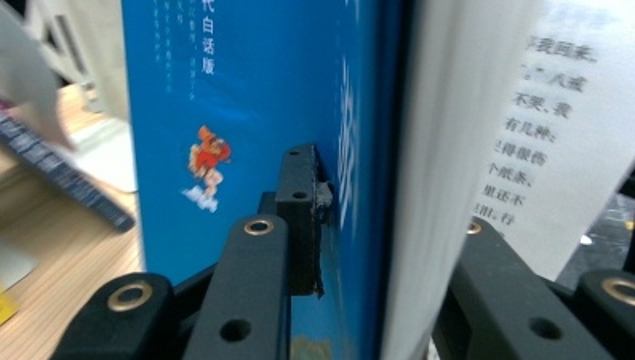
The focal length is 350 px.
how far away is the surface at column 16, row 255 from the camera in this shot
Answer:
10.2 in
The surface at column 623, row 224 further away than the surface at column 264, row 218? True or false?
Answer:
true
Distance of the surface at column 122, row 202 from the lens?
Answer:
12.2 in
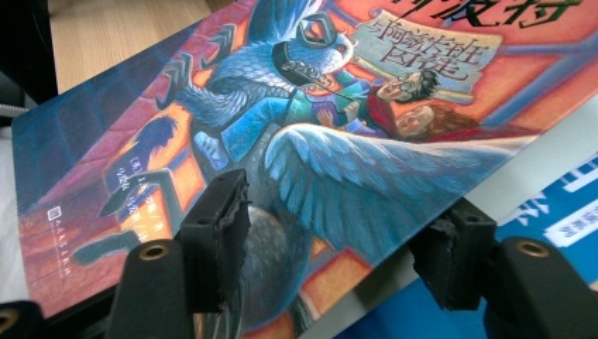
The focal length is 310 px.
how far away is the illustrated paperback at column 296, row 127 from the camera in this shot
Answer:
4.7 in
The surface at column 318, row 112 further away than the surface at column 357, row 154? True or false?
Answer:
true
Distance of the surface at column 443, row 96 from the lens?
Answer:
3.6 in
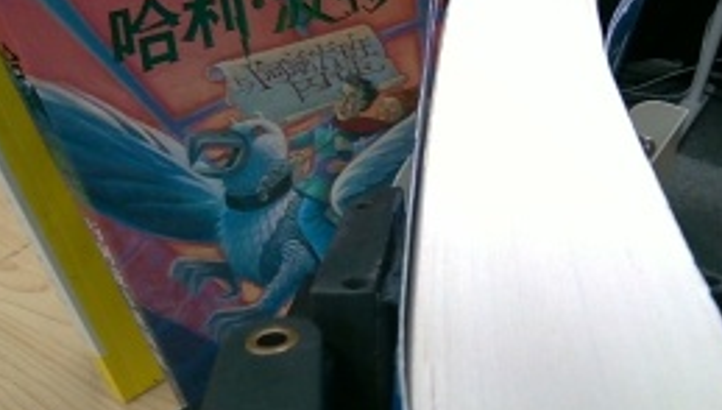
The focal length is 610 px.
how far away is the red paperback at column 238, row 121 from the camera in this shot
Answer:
9.9 in
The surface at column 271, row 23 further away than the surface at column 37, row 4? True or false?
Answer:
true
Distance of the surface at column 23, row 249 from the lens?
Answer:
17.4 in
